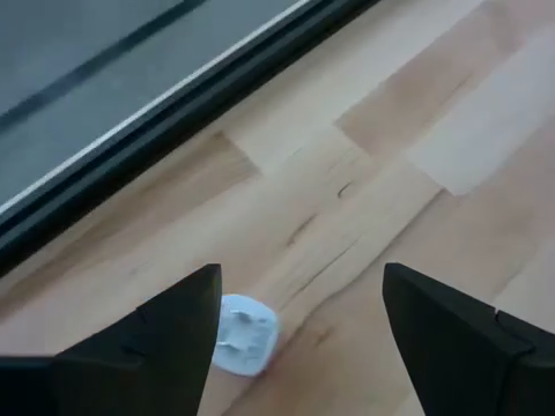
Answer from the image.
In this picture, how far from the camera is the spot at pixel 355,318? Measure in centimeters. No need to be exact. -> 19 centimeters.
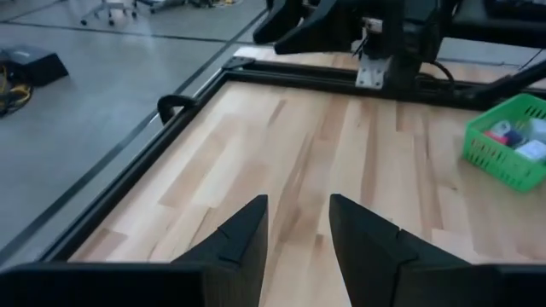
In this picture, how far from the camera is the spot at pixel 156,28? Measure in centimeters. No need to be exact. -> 341 centimeters.
